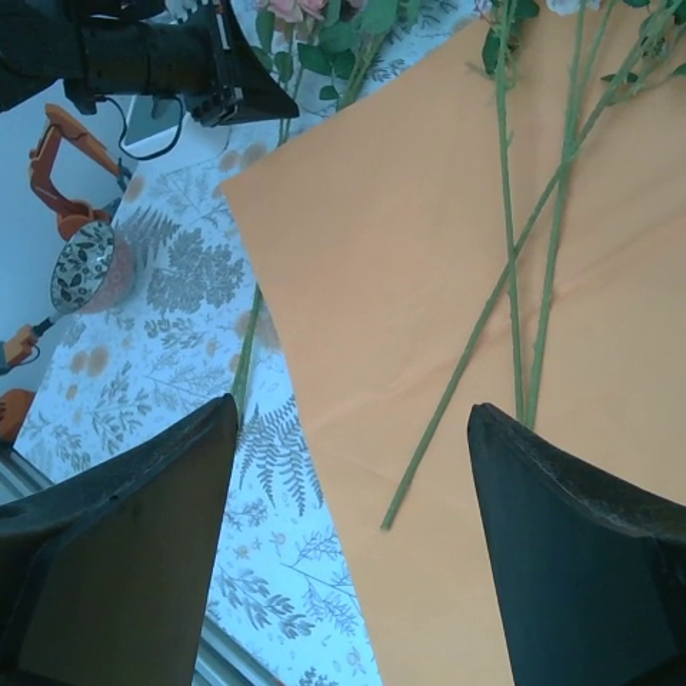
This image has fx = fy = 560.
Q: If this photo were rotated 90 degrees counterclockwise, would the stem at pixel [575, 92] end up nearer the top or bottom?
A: top
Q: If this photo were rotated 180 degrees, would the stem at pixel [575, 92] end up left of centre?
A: yes
